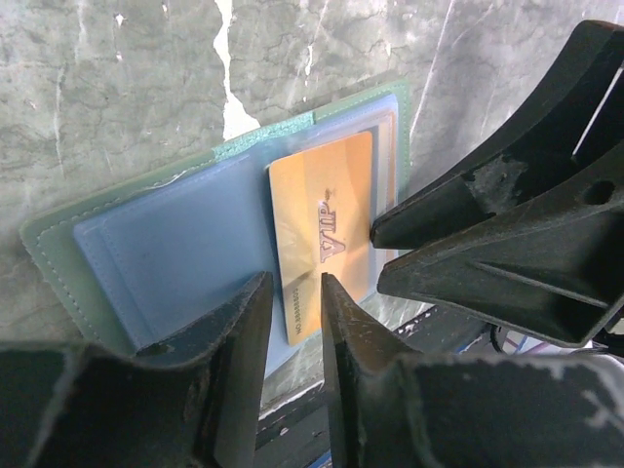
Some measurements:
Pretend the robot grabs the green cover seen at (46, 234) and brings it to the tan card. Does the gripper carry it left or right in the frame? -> right
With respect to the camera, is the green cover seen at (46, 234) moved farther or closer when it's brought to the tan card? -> farther
